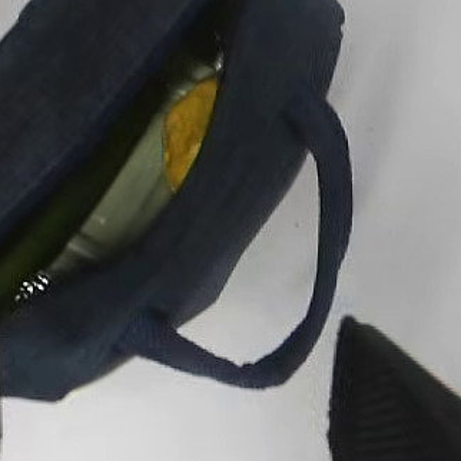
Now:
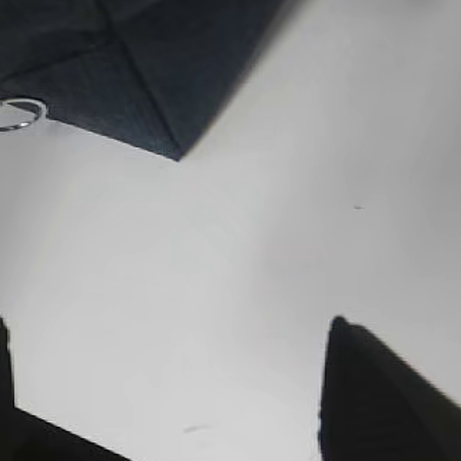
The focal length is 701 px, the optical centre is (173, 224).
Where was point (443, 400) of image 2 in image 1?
on the gripper
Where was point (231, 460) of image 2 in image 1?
out of view
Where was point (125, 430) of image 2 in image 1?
out of view
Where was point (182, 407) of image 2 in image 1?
out of view
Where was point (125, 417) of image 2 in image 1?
out of view
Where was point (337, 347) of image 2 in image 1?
on the gripper
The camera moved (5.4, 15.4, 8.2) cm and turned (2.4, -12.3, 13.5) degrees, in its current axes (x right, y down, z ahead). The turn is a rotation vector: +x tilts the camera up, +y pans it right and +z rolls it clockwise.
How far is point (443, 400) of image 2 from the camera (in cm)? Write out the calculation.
Same point in image 1: it moves with the camera, so can't triangulate
Estimated depth: about 9.3 cm
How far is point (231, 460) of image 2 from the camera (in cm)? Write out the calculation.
Same point in image 1: out of view, so can't triangulate
Estimated depth: about 30.8 cm
